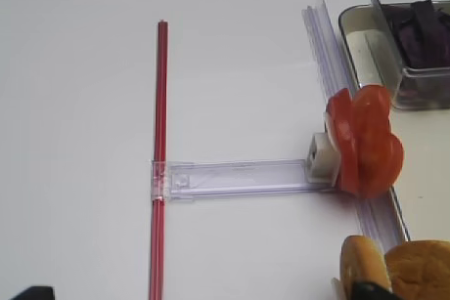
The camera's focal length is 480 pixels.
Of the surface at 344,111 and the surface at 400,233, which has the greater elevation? surface at 344,111
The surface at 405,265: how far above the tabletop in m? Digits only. 0.050
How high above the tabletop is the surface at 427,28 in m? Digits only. 0.043
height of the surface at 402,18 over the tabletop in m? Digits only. 0.042
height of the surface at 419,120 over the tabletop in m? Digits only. 0.000
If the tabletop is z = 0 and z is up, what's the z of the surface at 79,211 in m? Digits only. 0.000
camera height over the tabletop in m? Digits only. 0.331
